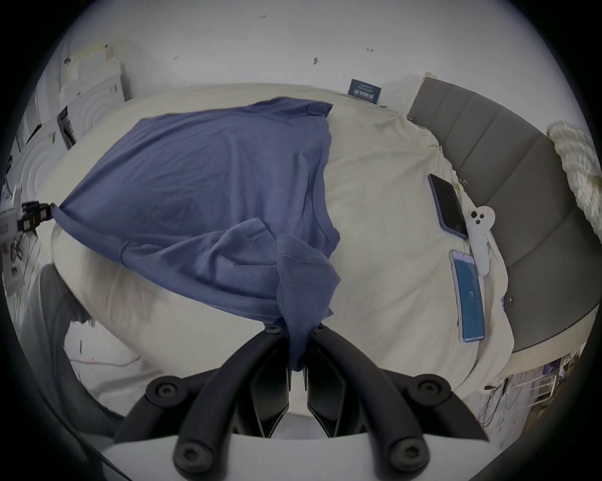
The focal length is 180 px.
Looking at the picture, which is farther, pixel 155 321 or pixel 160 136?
pixel 160 136

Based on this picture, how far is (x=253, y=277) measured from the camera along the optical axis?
162 mm

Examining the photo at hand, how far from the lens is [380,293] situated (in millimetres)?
183

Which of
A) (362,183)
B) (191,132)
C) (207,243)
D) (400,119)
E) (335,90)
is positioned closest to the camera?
(207,243)

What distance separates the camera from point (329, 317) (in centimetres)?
16.5

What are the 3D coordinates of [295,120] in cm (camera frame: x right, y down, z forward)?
(-1.4, -28.0, 35.4)

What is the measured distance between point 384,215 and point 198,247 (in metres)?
0.250

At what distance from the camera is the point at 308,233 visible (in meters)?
0.205

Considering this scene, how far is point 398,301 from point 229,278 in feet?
0.608

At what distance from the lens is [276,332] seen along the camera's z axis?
0.083m

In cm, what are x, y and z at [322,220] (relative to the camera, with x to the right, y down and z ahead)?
(2.6, -2.5, 21.7)

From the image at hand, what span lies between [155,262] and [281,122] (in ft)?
1.222

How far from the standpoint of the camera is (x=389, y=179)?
0.294 meters

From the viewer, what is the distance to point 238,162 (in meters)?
0.259

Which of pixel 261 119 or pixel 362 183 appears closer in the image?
pixel 362 183

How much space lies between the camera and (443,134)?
1.390 feet

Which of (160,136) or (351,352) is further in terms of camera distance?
(160,136)

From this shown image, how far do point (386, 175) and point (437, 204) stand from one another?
0.122m

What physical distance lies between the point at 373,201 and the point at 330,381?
25.0 centimetres

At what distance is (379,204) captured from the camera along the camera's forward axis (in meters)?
0.256

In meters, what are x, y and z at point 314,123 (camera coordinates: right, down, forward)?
(0.031, -0.268, 0.348)

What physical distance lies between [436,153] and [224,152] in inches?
22.61

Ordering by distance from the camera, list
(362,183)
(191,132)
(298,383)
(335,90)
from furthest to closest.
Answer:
(335,90) → (191,132) → (362,183) → (298,383)
